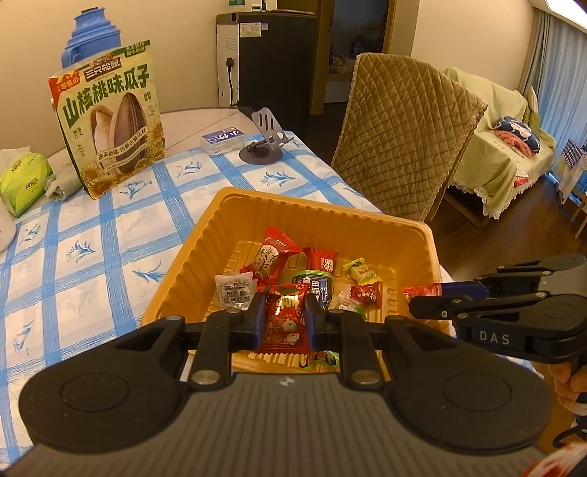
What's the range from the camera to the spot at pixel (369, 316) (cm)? about 29.2 cm
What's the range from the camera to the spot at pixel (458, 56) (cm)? about 147.2 cm
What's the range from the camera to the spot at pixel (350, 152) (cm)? about 89.0 cm
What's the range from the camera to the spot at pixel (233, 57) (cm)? about 78.3 cm
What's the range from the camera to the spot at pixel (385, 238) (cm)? about 32.5 cm
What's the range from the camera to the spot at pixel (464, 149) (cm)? about 61.7 cm
